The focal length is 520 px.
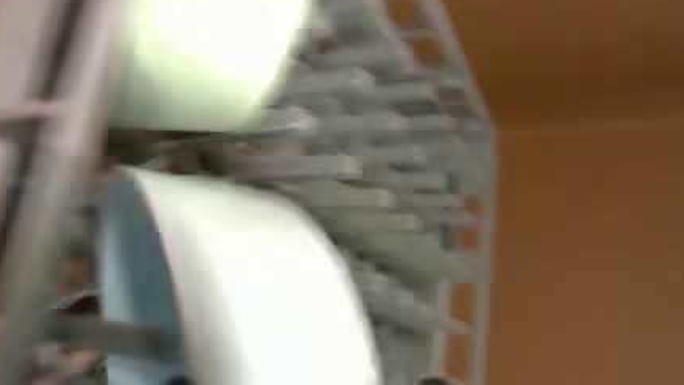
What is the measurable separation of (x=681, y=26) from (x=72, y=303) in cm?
63.2

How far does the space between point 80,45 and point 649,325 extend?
0.688 metres

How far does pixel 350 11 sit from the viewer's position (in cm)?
38.8

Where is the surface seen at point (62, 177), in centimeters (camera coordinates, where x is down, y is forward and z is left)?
(-0.4, 12.0, 6.7)

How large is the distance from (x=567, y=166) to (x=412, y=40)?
1.313 ft

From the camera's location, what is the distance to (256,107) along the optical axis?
0.580 ft

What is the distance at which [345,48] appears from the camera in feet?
1.348

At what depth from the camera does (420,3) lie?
0.390 meters

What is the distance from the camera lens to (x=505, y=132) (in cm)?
78.2

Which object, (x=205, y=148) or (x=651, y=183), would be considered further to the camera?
(x=651, y=183)

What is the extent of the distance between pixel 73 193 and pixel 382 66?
0.362 metres

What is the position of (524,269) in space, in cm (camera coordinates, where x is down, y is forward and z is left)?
(10.4, 70.5, -24.3)

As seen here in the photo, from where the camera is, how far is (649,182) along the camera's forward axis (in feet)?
2.233

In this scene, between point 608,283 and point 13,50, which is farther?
point 608,283

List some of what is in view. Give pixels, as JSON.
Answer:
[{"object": "blue bowl", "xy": [266, 342]}]

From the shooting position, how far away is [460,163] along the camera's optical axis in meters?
0.579

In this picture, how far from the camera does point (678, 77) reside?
655 mm

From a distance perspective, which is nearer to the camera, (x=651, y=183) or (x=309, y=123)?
(x=309, y=123)
